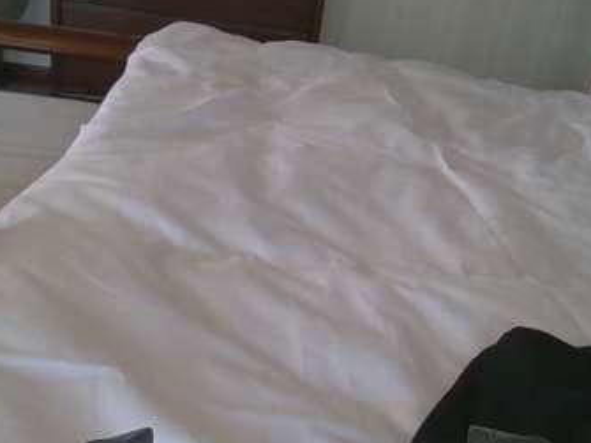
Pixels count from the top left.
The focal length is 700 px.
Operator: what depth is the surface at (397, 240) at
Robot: I'd estimate 25.2 in.
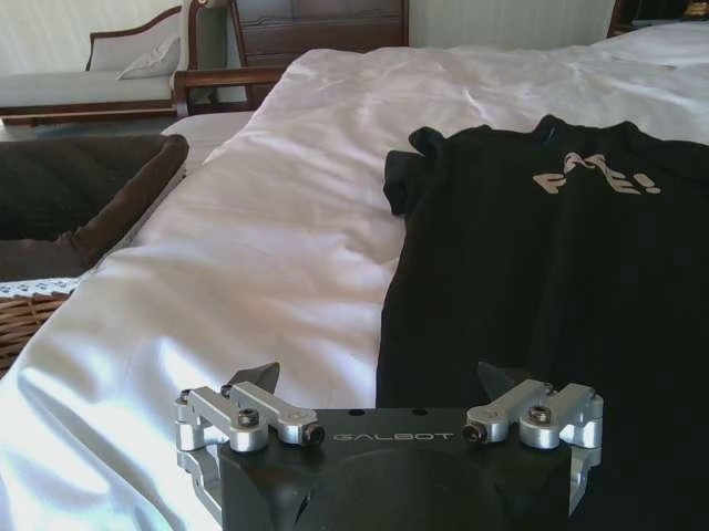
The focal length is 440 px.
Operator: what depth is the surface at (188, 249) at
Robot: I'd estimate 14.3 in.
